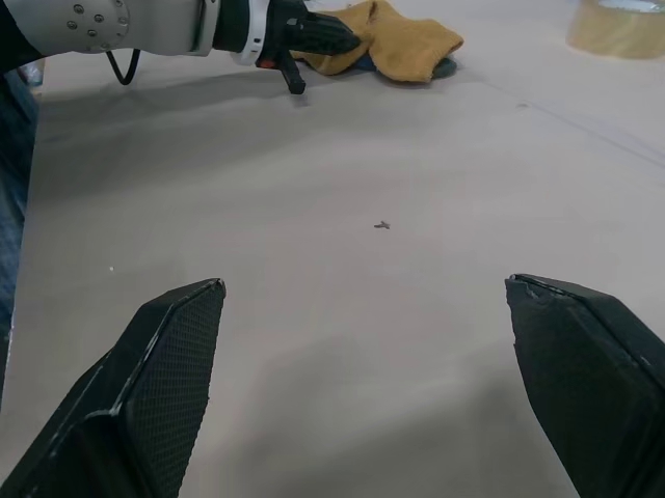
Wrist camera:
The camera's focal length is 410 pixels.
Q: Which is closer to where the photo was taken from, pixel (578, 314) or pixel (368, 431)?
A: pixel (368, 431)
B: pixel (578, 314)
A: B
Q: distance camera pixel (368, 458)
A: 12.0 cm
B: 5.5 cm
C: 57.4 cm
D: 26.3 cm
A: A
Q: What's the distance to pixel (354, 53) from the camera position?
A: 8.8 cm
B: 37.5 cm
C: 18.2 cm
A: B
